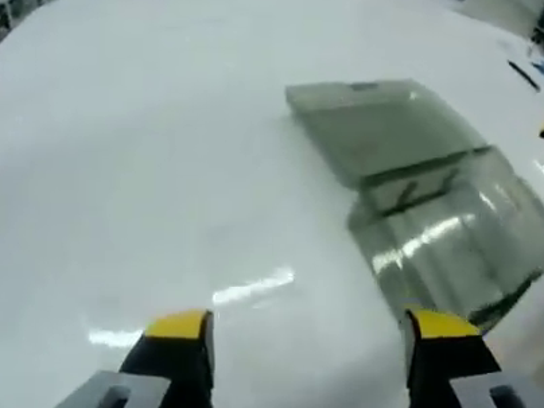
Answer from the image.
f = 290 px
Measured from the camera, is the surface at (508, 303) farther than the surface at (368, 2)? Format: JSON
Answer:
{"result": false}
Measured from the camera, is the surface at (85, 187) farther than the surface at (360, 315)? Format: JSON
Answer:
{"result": true}
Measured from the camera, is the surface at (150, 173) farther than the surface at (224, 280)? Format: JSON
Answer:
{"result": true}
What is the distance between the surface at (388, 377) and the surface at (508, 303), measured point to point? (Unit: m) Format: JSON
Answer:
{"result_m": 0.091}
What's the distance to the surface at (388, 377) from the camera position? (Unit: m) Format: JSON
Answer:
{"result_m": 0.142}
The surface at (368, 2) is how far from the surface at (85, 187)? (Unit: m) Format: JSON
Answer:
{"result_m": 0.703}
